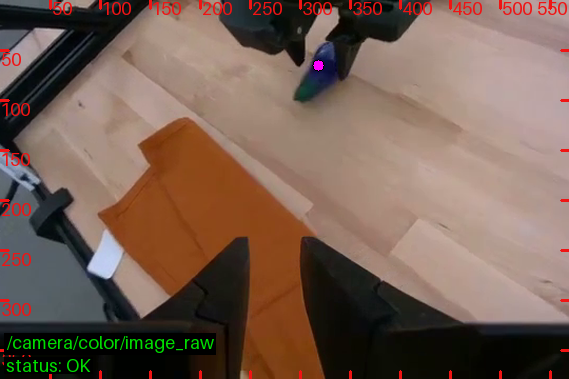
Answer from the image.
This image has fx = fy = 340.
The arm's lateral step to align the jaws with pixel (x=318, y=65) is 2.5in to the right.
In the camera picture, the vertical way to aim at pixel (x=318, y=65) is up.
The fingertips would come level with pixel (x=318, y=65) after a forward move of 11.2in.
